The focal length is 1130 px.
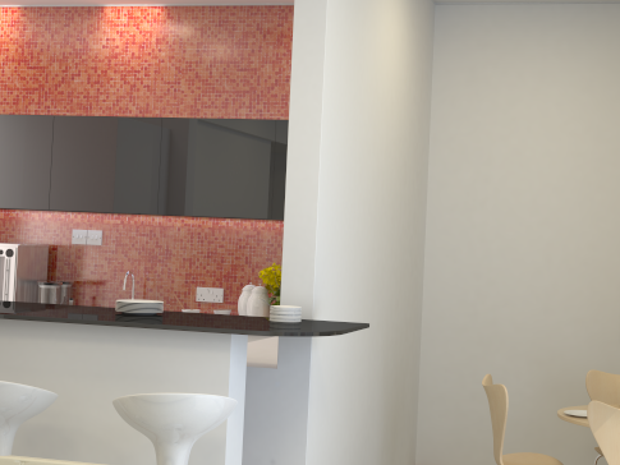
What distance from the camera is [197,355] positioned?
4628 millimetres

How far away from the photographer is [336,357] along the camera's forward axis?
555 centimetres

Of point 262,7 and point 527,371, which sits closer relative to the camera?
point 527,371

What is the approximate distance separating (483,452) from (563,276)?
4.15 feet

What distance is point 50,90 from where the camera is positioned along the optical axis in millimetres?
8361

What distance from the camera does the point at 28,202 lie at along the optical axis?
799cm

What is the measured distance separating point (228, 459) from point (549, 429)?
10.7 ft

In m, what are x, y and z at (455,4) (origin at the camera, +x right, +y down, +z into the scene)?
(0.97, -1.53, 7.48)

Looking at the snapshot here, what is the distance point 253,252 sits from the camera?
25.8ft

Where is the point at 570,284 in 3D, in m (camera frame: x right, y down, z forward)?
(1.68, 0.33, 7.22)

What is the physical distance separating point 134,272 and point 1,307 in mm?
2973

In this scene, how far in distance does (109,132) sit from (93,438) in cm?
347

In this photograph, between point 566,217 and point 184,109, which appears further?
point 184,109

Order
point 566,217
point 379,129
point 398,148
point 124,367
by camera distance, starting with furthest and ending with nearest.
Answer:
point 566,217 > point 398,148 > point 379,129 > point 124,367

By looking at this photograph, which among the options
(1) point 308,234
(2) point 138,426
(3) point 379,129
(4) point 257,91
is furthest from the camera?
(4) point 257,91

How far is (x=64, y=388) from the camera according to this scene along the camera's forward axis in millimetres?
4800

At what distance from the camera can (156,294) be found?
318 inches

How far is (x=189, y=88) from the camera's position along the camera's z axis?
803 centimetres

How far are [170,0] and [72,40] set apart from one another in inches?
33.6

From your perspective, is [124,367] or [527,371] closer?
[124,367]

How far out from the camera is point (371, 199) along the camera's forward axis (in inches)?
239

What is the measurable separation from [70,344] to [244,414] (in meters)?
0.90

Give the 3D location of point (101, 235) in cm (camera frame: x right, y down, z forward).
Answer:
(-148, 2, 821)
